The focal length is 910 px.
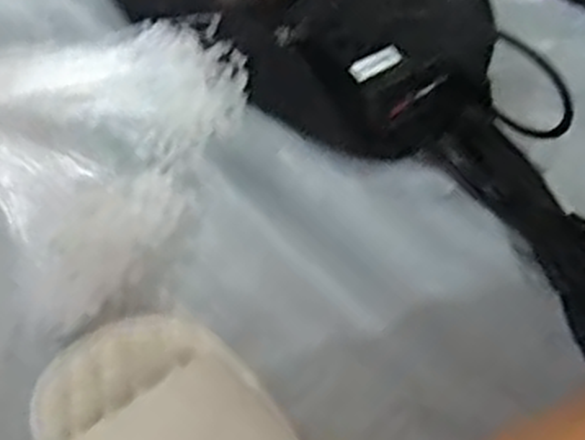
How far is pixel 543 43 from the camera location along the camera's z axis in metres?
0.530

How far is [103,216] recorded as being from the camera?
18.38 inches

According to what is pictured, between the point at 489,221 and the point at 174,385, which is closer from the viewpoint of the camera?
the point at 174,385

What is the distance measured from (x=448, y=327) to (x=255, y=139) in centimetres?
15.0

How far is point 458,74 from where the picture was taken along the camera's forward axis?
1.596 ft

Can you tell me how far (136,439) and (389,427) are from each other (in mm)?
113

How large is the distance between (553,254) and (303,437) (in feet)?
0.523

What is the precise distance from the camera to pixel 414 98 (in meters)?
0.485

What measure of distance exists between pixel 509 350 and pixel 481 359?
0.049 ft

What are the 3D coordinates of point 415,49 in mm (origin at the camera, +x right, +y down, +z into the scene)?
(67, -91, 486)

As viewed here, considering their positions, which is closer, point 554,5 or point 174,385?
point 174,385

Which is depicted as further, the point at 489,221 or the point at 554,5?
the point at 554,5

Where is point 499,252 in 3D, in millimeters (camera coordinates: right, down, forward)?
(107, 17, 471)

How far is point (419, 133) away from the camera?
48.6 centimetres

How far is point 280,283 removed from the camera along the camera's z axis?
45.8 cm

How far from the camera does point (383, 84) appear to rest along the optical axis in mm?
481

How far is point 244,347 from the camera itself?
1.449ft

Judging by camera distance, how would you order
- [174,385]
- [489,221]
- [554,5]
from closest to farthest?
[174,385] → [489,221] → [554,5]

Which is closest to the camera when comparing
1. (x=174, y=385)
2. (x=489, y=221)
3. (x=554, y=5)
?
(x=174, y=385)

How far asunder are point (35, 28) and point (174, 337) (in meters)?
0.225

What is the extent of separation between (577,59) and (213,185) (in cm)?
22.4

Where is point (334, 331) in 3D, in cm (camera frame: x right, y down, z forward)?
(2.1, 5.3, 44.3)

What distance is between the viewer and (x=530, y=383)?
0.424 metres
